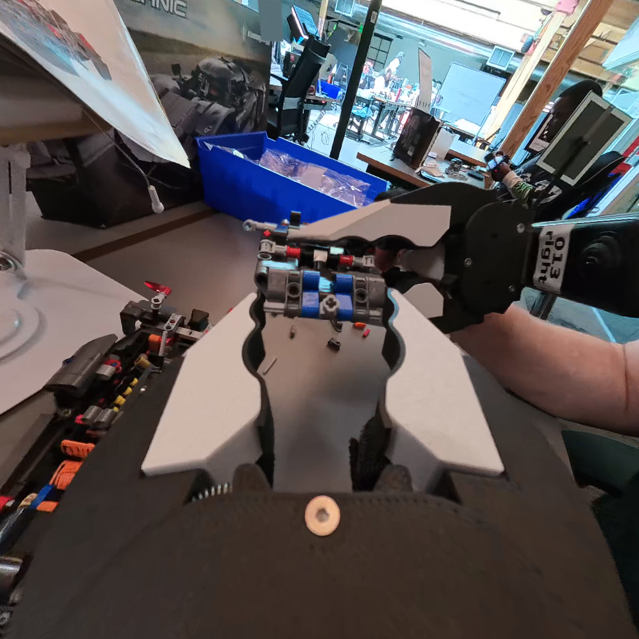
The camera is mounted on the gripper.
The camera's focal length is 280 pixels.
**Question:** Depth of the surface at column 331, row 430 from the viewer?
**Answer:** The range from the camera to the surface at column 331, row 430 is 256 mm.

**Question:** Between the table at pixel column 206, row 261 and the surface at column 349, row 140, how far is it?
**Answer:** Taking depth into account, the surface at column 349, row 140 and the table at pixel column 206, row 261 are 4982 mm apart.

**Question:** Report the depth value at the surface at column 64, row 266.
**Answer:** The range from the camera to the surface at column 64, row 266 is 308 mm.

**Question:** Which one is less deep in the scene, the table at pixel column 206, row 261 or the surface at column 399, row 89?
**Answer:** Comparing the table at pixel column 206, row 261 and the surface at column 399, row 89, the smaller distance from the camera belongs to the table at pixel column 206, row 261.

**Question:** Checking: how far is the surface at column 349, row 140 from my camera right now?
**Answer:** Along the camera's viewing axis, the surface at column 349, row 140 is 4486 mm out.

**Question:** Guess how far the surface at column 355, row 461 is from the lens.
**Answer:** In this image, the depth of the surface at column 355, row 461 is roughly 236 mm.

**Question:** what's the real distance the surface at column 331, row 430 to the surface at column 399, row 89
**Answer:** The segment joining the surface at column 331, row 430 and the surface at column 399, row 89 has a length of 6030 mm.

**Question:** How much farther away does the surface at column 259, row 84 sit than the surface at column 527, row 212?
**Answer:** Relative to the camera, the surface at column 259, row 84 is deeper than the surface at column 527, row 212 by 341 mm.

